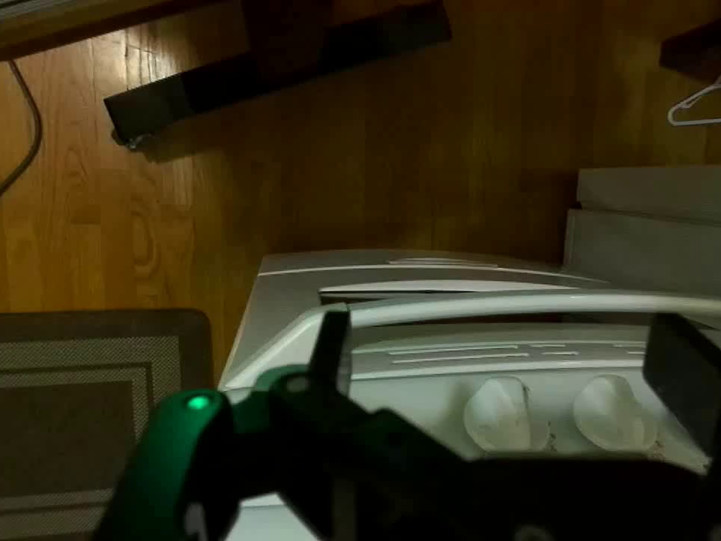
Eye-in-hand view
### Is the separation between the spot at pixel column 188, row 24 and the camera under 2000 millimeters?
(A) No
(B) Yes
B

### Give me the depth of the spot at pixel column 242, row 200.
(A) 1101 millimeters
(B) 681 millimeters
A

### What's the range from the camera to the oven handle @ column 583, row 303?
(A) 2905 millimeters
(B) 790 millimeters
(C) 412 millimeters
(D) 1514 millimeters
C

